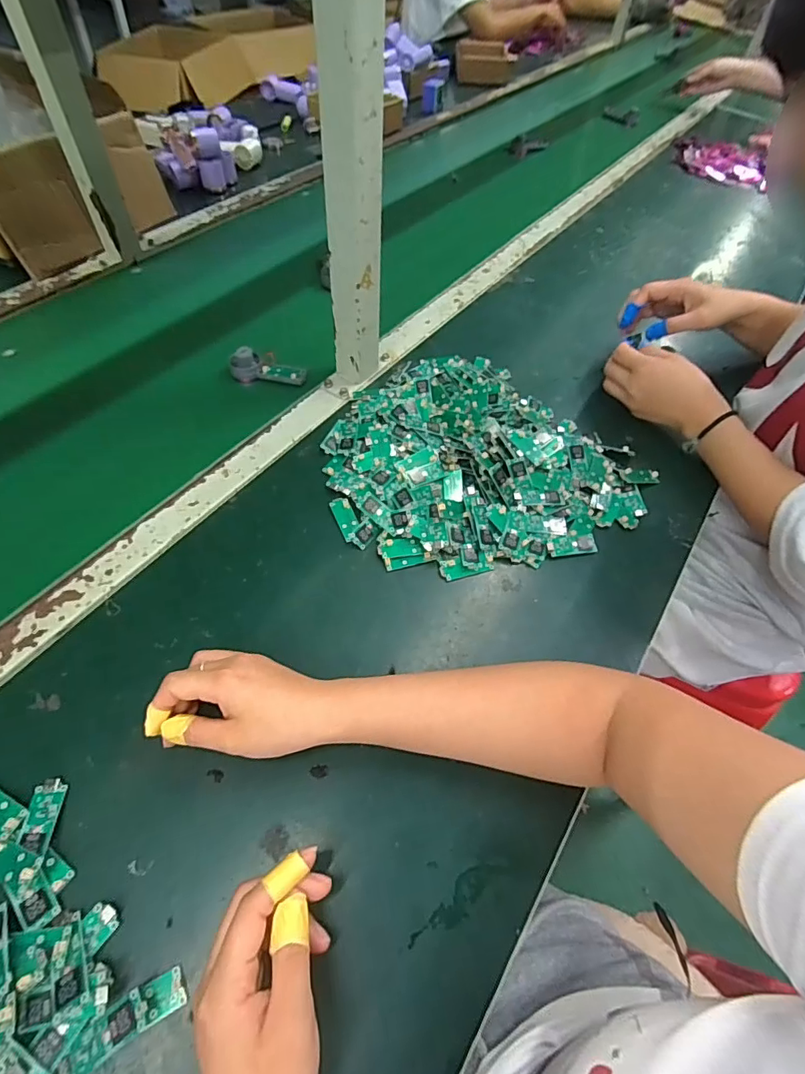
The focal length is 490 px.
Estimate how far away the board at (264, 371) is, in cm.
60.2
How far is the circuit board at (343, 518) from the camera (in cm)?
48.1
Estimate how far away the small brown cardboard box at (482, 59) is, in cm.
135.3
